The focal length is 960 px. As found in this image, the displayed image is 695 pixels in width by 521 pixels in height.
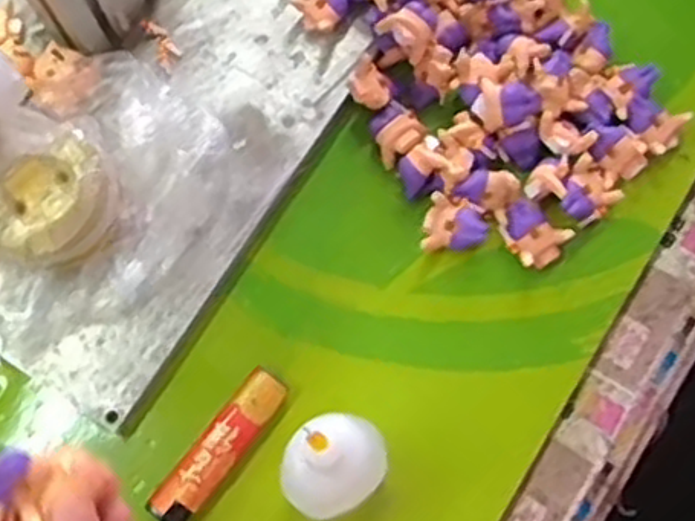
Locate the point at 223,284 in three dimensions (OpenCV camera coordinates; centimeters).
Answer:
(-5.9, 1.2, 45.9)

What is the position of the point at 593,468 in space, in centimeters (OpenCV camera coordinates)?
(11.0, 9.3, 43.0)

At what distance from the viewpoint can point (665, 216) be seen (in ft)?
1.509

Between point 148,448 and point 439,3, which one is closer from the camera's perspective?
point 148,448

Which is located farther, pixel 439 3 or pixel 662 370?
pixel 439 3

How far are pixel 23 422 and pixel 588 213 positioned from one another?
0.920ft

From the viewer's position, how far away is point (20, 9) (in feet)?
1.650

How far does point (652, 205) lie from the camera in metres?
0.460

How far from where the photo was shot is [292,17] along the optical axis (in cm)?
49.6

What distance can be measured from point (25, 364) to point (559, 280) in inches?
9.90

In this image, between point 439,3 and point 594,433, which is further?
point 439,3

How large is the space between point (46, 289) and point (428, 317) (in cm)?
17.7

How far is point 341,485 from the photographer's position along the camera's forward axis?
14.59 inches

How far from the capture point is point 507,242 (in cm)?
45.2

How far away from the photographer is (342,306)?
460mm

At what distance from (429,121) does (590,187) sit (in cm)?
8.7

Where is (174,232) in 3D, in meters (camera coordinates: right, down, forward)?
(-0.082, -0.013, 0.457)

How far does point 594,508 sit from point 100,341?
23.8cm

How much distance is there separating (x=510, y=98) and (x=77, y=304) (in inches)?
8.79

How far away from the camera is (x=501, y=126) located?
456 mm

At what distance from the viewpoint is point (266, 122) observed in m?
0.482
